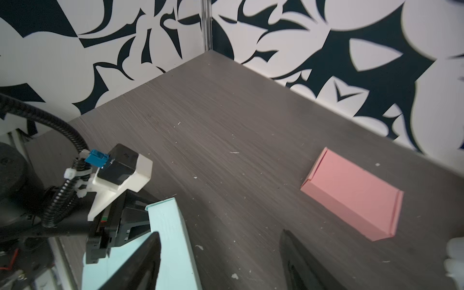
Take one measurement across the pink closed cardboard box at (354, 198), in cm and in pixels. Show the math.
Real span ≈ 11.2 cm
Opposite edges: (342, 219), (370, 173)
Span in the image = √((370 − 342)² + (219 − 173)²) = 54 px
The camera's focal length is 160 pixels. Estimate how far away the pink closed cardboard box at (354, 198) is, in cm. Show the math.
Distance = focal length × real span ÷ span in the image = 160 × 11.2 ÷ 54 = 33.2 cm
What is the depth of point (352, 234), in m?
0.32
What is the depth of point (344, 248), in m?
0.30
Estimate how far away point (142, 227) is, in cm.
24.4
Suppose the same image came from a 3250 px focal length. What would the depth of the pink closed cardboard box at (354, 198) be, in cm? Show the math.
Distance = focal length × real span ÷ span in the image = 3250 × 11.2 ÷ 54 = 674.1 cm
